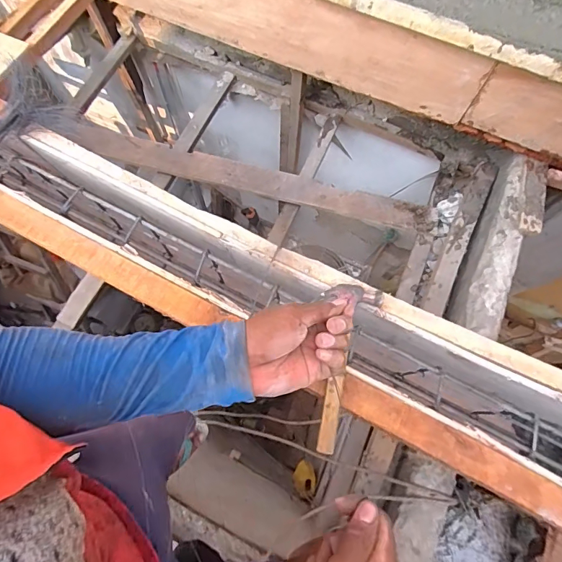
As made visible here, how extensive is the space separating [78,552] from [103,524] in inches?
7.05

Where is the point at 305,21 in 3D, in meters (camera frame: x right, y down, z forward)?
(0.074, -0.785, 1.124)

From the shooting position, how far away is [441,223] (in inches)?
58.19

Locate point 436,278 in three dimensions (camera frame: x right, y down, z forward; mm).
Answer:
(513, -22, 1358)

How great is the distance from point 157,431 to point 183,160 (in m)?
1.023

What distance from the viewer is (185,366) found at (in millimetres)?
374

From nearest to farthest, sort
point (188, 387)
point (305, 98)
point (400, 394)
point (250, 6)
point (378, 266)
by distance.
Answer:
point (188, 387) → point (400, 394) → point (250, 6) → point (305, 98) → point (378, 266)

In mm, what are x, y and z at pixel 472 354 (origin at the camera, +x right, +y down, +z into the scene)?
(334, 120, 738)

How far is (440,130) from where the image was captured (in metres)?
1.559

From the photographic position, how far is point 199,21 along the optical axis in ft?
4.205

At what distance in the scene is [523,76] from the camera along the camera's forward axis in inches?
39.96

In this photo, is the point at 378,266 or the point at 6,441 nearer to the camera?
the point at 6,441

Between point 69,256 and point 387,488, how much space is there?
97.5 centimetres

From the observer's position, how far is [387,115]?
61.66 inches

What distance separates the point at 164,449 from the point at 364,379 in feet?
1.191

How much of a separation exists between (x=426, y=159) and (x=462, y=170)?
274 millimetres

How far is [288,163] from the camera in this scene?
1991 mm

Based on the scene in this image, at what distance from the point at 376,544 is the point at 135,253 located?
0.612 metres

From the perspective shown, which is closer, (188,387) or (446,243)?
(188,387)

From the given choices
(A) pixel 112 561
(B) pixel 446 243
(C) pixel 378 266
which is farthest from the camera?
(C) pixel 378 266

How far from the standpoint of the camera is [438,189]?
1555mm

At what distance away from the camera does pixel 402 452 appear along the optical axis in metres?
1.228
